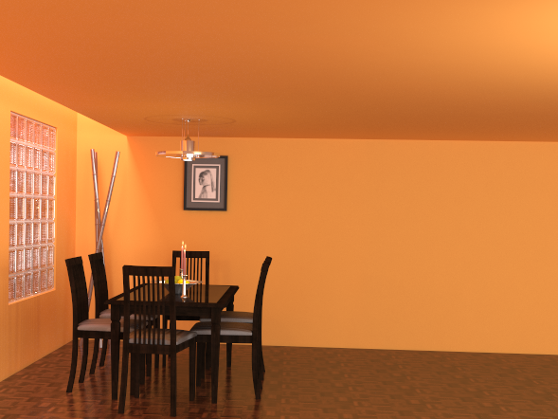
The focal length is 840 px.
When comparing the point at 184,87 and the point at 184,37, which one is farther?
the point at 184,87

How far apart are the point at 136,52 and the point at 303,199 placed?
3.74m

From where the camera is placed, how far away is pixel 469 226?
6920 millimetres

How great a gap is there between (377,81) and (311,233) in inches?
122

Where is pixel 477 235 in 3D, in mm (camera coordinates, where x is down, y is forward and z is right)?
(214, 6918, 1607)

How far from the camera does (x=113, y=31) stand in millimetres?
2936

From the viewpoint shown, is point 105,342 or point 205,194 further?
point 205,194

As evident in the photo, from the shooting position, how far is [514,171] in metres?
6.92

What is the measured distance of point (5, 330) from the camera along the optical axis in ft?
17.2

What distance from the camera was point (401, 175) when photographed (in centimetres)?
693

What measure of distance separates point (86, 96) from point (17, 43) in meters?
1.44

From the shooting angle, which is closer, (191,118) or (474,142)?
(191,118)

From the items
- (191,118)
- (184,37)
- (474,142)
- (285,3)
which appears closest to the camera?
(285,3)

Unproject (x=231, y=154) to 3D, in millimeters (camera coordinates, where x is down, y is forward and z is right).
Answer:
(-449, 6951, -394)

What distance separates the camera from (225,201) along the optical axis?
273 inches

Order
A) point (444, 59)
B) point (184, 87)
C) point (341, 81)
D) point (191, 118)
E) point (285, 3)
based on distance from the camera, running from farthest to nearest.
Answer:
point (191, 118) → point (184, 87) → point (341, 81) → point (444, 59) → point (285, 3)

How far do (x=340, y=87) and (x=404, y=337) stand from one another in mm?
3286

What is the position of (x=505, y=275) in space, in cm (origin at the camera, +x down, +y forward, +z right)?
(54, 691, 183)

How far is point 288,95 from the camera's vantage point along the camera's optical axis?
4452 millimetres

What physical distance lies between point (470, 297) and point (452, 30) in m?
4.35

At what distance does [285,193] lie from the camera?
694cm

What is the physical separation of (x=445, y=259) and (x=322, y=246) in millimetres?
1001

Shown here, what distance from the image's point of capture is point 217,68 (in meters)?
3.66
